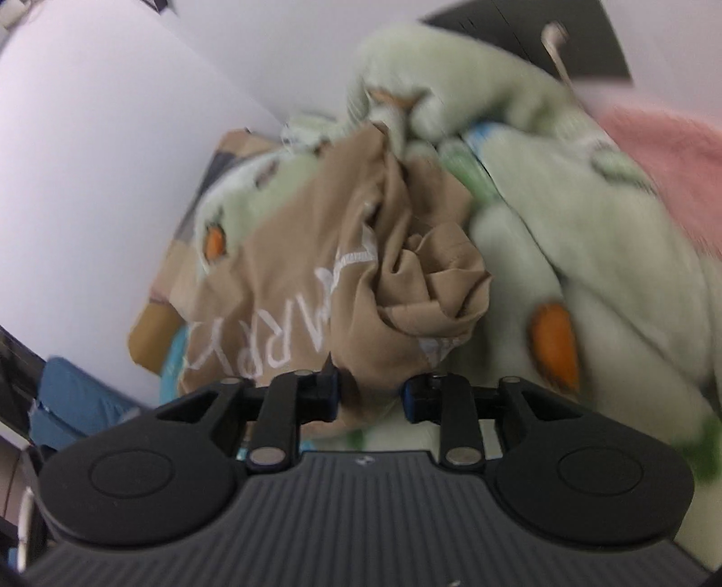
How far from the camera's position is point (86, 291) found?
3.403 ft

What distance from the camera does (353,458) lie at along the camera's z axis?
5.7 cm

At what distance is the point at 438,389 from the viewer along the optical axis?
0.092 m

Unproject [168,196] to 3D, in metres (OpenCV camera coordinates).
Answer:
(-0.743, -0.309, 1.073)

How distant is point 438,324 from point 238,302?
0.437 feet

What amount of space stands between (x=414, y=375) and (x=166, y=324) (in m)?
1.244

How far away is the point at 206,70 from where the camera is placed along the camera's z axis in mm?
956

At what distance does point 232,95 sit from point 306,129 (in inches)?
24.75

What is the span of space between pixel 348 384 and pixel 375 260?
4.5 centimetres

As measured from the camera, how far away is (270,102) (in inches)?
38.35

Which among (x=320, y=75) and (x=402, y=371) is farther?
(x=320, y=75)

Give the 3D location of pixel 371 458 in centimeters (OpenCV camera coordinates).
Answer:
(0.1, 3.4, 5.7)

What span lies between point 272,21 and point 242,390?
24.32 inches

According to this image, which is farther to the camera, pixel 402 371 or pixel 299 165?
pixel 299 165

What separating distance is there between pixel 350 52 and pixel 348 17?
8.1cm

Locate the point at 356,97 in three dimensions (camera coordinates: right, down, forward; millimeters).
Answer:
(-10, -179, 297)

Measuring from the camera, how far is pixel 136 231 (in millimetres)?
1062

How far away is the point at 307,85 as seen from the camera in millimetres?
643

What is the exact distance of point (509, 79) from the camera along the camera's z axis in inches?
6.87

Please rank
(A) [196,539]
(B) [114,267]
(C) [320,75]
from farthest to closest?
1. (B) [114,267]
2. (C) [320,75]
3. (A) [196,539]

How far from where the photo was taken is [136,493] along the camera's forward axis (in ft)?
0.123

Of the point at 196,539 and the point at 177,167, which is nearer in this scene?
the point at 196,539

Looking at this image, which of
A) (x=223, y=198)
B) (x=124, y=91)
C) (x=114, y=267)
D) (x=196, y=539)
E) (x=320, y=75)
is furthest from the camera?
(x=114, y=267)
